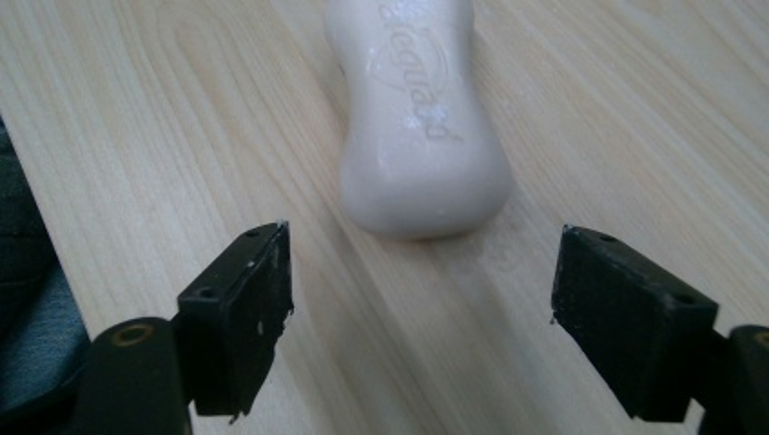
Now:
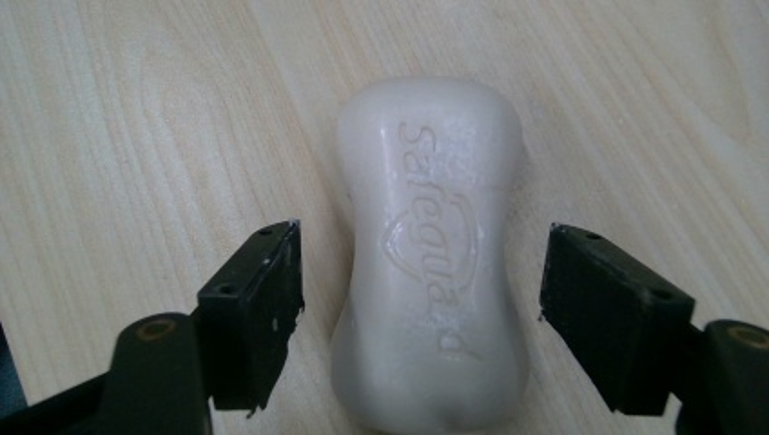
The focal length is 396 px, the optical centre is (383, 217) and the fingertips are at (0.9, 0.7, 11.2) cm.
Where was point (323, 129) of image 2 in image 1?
[315, 43]
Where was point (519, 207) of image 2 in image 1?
[485, 82]
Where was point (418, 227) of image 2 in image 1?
[397, 54]
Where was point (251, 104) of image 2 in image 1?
[250, 28]
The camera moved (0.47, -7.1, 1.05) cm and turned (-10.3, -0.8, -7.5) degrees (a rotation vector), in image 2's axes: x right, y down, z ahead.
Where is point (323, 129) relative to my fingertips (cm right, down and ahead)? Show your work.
In image 1: (315, 43)
Lens distortion: small
Corrected for the turn = (315, 43) rotated by (10.3, 0.8, 7.5) degrees = (344, -58)
Parallax in y = -58 - 129 = -187 px
Pixels from centre = -58 - 217 = -275 px
Depth = (focal length * move down - pixels from centre * move ahead) / parallax = (396 * (-7.1) - (-275) * 1.05) / (-187) = (-2811.6 - (-288.75)) / (-187) = -2522.85 / (-187) = 13.5 cm
Right of the camera = (x - centre x) * depth / focal length = (323 - 383) * 13.5 / 396 = -2.0 cm
Down from the camera = (y - centre y) * depth / focal length = (129 - 217) * 13.5 / 396 = -3.0 cm
Offset = (right, down, depth) - fingertips = (-2.0, -3.0, 13.5) - (0.9, 0.7, 11.2) = (-2.9, -3.7, 2.3) cm
Between the fingers? no
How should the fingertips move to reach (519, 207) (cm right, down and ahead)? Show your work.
In image 1: (485, 82)
Lens distortion: small
Corrected for the turn = (485, 82) rotated by (10.3, 0.8, 7.5) degrees = (522, 13)
Parallax in y = 13 - 207 = -194 px
Pixels from centre = 13 - 217 = -204 px
Depth = (focal length * move down - pixels from centre * move ahead) / parallax = (396 * (-7.1) - (-204) * 1.05) / (-194) = (-2811.6 - (-214.2)) / (-194) = -2597.4 / (-194) = 13.4 cm
Right of the camera = (x - centre x) * depth / focal length = (519 - 383) * 13.4 / 396 = 4.6 cm
Down from the camera = (y - centre y) * depth / focal length = (207 - 217) * 13.4 / 396 = -0.3 cm
Offset = (right, down, depth) - fingertips = (4.6, -0.3, 13.4) - (0.9, 0.7, 11.2) = (3.7, -1.0, 2.2) cm
Between the fingers? no
